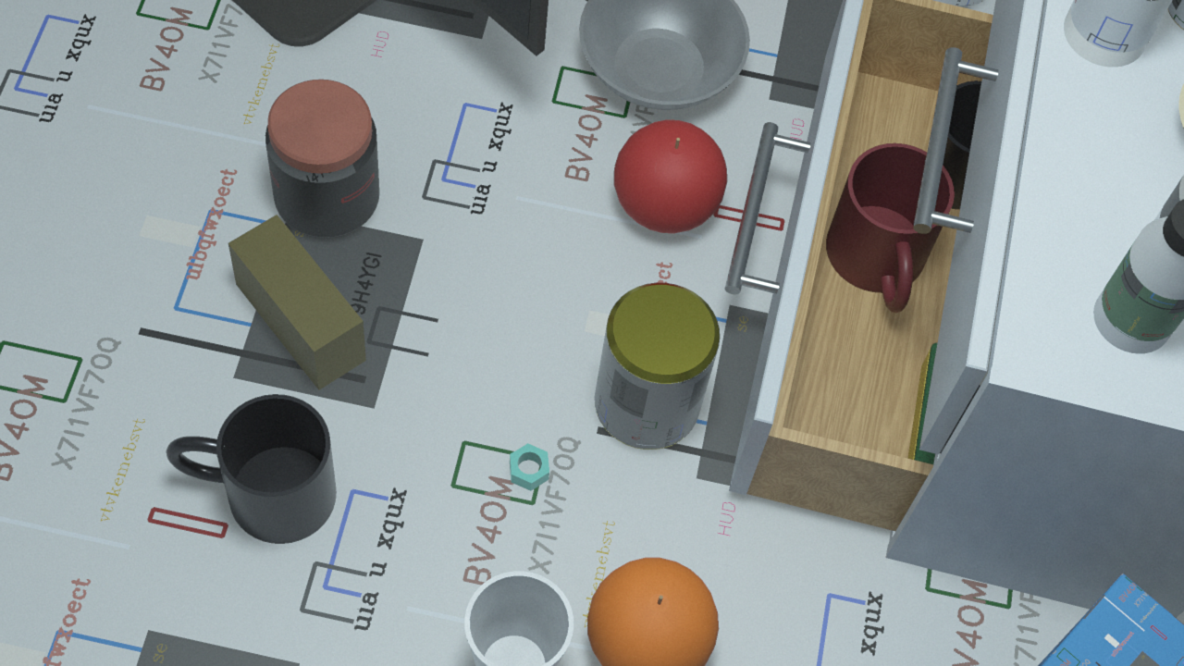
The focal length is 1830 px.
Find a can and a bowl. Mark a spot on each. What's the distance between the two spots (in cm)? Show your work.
Can: at (655, 364), depth ≈ 116.8 cm
Bowl: at (665, 48), depth ≈ 141.9 cm
Difference across the image ≈ 24.1 cm
Depth difference = 141.9 - 116.8 = 25.1 cm
Distance = sqrt(difference across the image^2 + depth difference^2) = sqrt(24.1^2 + 25.1^2) = 34.8 cm
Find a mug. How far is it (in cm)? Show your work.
Position in the image: (269, 462)
Edges: (225, 419), (330, 516)
Apparent size = sqrt((330 - 225)^2 + (516 - 419)^2) = 143 px
Physical size ≈ 9.7 cm
Depth = focal length * physical size / apparent size = 1830 * 9.7 / 143 = 124.1 cm
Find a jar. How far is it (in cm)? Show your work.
Position in the image: (323, 158)
Edges: (318, 79), (326, 237)
Apparent size = sqrt((326 - 318)^2 + (237 - 79)^2) = 158 px
Physical size ≈ 11.5 cm
Depth = focal length * physical size / apparent size = 1830 * 11.5 / 158 = 133.2 cm
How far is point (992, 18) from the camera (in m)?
1.330
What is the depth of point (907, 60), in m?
1.386
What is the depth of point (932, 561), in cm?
122.3
